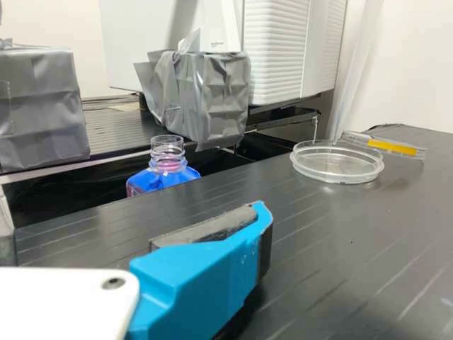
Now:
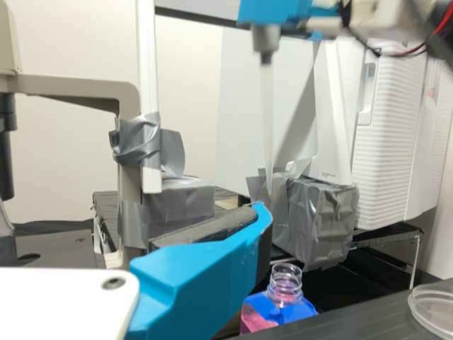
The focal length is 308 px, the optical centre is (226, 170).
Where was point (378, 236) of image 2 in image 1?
[275, 119]
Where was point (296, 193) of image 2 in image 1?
[184, 68]
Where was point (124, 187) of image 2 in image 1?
out of view
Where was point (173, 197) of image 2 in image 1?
[12, 67]
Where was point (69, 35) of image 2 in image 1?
out of view
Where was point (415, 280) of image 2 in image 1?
hidden
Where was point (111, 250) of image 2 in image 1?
out of view
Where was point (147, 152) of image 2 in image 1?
out of view
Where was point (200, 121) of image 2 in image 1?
[90, 19]
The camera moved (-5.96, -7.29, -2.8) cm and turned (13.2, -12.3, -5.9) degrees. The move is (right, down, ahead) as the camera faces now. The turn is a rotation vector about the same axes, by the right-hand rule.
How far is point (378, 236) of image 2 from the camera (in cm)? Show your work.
Same point in image 1: (275, 119)
Lens distortion: small
Corrected for the turn = (275, 119) rotated by (-13.2, 12.3, 5.9) degrees = (347, 199)
Shift in y = 199 - 236 = -37 px
Pixels from centre = 199 - 170 = 29 px
Depth = (focal length * move down - pixels from centre * move ahead) / shift = (308 * (-7.29) - 29 * (-2.8)) / (-37) = (-2245.32 - (-81.2)) / (-37) = -2164.12 / (-37) = 58.5 cm
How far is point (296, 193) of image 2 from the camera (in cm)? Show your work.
Same point in image 1: (184, 68)
Lens distortion: small
Corrected for the turn = (184, 68) rotated by (-13.2, 12.3, 5.9) degrees = (258, 142)
Shift in y = 142 - 193 = -51 px
Pixels from centre = 142 - 170 = -28 px
Depth = (focal length * move down - pixels from centre * move ahead) / shift = (308 * (-7.29) - (-28) * (-2.8)) / (-51) = (-2245.32 - 78.4) / (-51) = -2323.72 / (-51) = 45.6 cm
